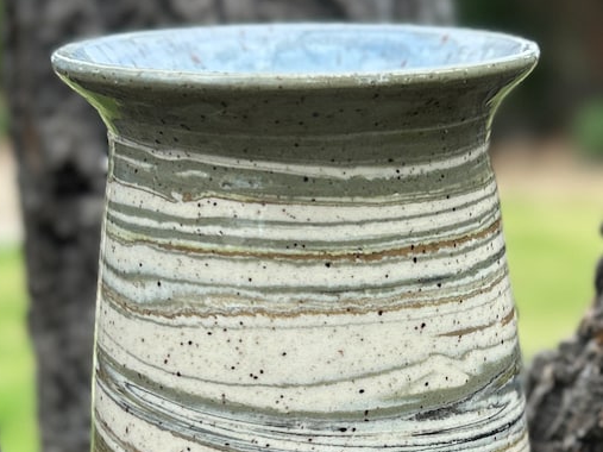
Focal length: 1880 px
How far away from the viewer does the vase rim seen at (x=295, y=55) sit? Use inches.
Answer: 20.7
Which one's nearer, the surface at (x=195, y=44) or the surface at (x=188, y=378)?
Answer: surface at (x=188, y=378)
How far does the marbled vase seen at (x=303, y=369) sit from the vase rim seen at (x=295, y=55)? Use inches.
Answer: 4.9
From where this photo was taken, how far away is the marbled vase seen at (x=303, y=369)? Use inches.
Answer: 17.4
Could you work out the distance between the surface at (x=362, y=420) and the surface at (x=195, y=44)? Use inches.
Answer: 5.3
